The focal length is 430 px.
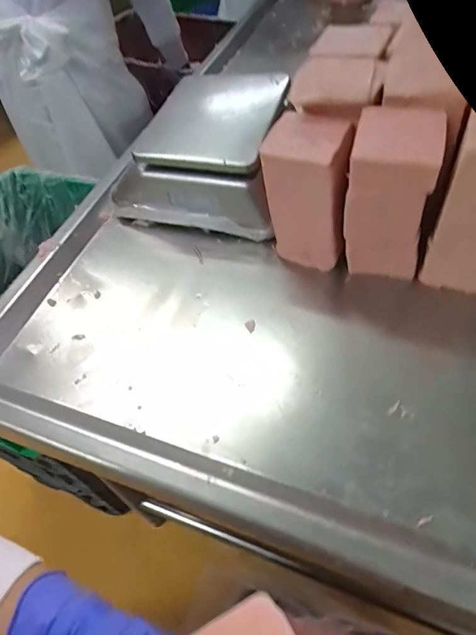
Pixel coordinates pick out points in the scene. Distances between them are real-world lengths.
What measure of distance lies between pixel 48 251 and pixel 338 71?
1.618 feet

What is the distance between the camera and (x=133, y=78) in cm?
133.8

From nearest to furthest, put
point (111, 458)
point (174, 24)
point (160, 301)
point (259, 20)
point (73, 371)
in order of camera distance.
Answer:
point (111, 458) < point (73, 371) < point (160, 301) < point (259, 20) < point (174, 24)

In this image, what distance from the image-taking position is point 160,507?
1.06m

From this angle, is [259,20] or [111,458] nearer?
[111,458]

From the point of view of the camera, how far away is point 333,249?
604 mm

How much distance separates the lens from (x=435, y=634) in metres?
0.63

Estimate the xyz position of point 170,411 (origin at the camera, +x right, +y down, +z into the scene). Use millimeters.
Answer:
(-81, 113, 527)

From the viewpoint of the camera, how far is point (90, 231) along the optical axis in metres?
0.73

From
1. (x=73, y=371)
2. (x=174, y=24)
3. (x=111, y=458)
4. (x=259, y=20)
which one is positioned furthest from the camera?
(x=174, y=24)

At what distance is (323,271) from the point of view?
2.088 ft

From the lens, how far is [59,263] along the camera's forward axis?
69.3cm

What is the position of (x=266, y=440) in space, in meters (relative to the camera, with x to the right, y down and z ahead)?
(0.033, 0.141, 0.498)

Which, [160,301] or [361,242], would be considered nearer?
[361,242]

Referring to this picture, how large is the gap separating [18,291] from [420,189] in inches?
22.07

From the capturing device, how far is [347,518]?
1.384 ft

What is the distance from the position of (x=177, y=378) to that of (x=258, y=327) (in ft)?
0.43

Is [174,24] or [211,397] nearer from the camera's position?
[211,397]

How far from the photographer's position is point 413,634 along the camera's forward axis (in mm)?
639

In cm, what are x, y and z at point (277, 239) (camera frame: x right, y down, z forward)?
(5.9, -11.5, 64.0)

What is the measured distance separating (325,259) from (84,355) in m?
0.36

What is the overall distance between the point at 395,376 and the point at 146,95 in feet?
4.37

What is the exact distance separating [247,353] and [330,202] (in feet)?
0.71
